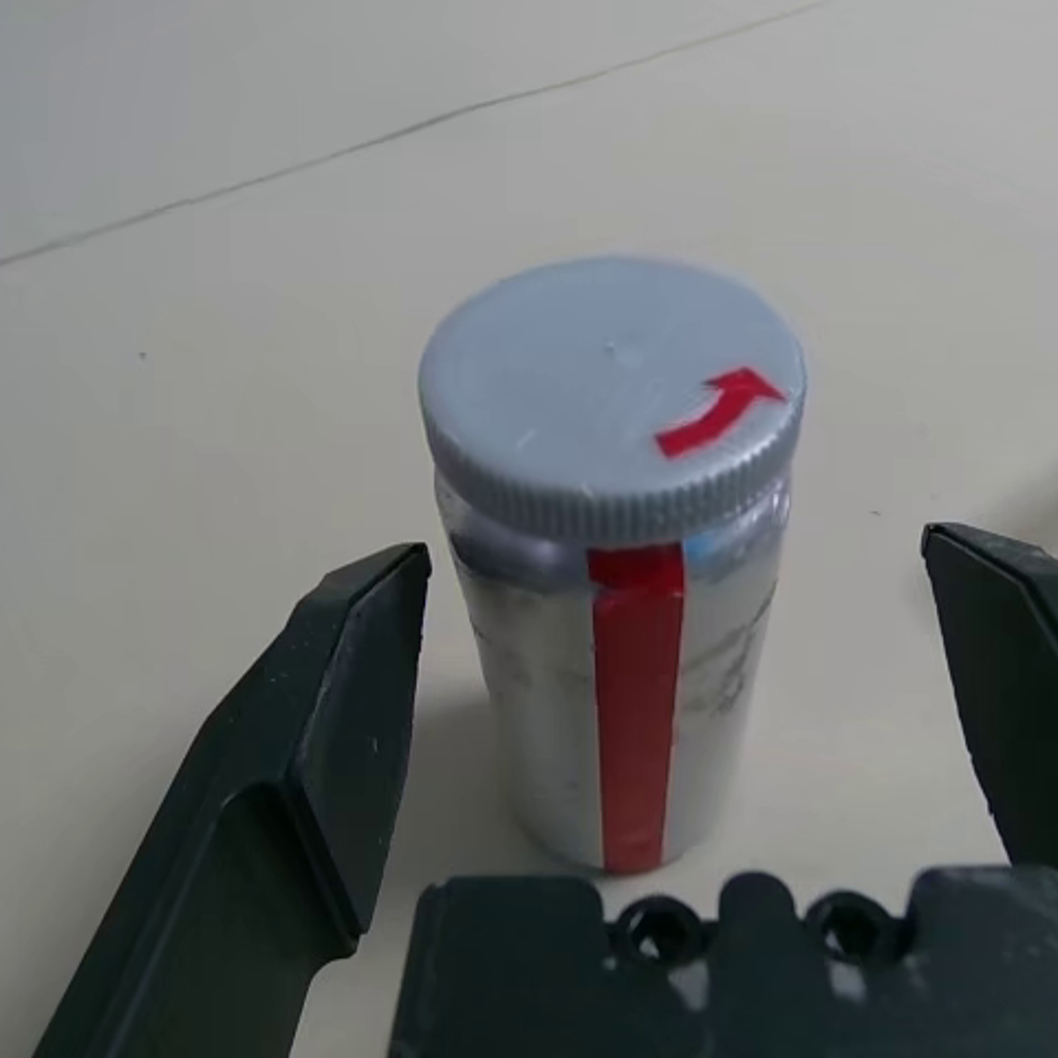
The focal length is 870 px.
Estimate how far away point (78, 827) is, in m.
0.175
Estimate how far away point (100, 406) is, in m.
0.259
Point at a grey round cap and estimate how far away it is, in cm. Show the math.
Position in the image: (616, 397)
Edge pixels: (422, 402), (803, 402)
Span in pixels = 803 - 422 = 381 px
True span ~ 4.4 cm
Distance = focal length * true span / span in pixels = 870 * 4.4 / 381 = 10.0 cm
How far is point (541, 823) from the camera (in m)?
0.166
